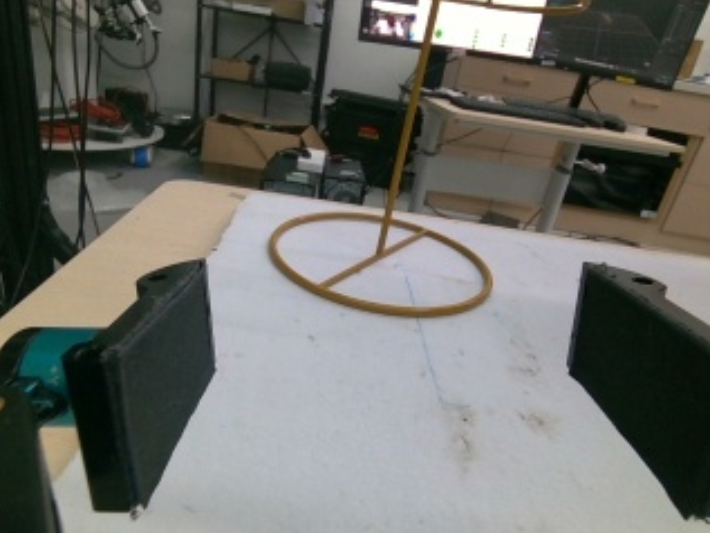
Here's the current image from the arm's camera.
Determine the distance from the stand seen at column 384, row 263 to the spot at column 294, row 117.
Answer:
Looks like 2.84 m.
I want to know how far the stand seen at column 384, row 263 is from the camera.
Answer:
Roughly 0.38 m.
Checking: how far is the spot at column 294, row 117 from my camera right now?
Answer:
Its depth is about 3.03 m.
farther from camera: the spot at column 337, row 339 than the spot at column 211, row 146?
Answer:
no
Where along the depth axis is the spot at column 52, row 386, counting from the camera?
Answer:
That's 0.07 m.
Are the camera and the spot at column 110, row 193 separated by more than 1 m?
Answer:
yes
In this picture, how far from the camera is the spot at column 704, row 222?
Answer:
Roughly 2.66 m.
